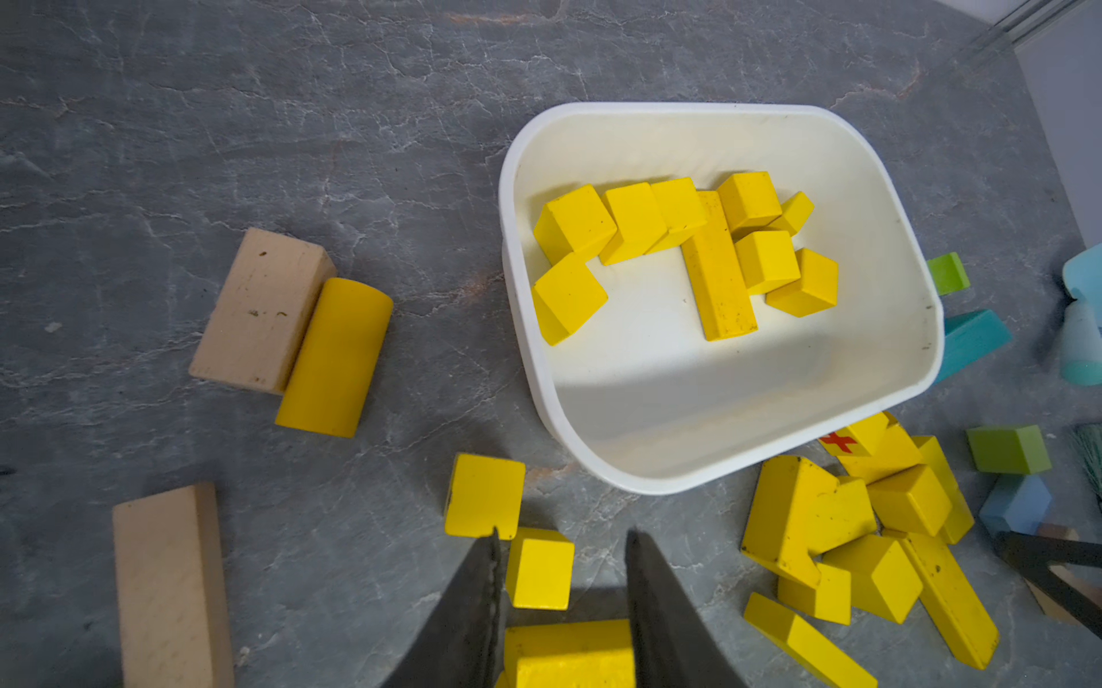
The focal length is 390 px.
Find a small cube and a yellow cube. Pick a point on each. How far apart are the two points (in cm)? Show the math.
Small cube: pixel (805, 297), depth ≈ 24.6 cm
Yellow cube: pixel (488, 481), depth ≈ 16.3 cm
Offset in the image plane ≈ 20.4 cm
Depth offset = 24.6 - 16.3 = 8.3 cm
Total distance = sqrt(offset in the image plane^2 + depth offset^2) = sqrt(20.4^2 + 8.3^2) = 22.0 cm
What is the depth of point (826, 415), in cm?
18.5
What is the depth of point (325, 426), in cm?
15.4
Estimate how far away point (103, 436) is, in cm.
15.3
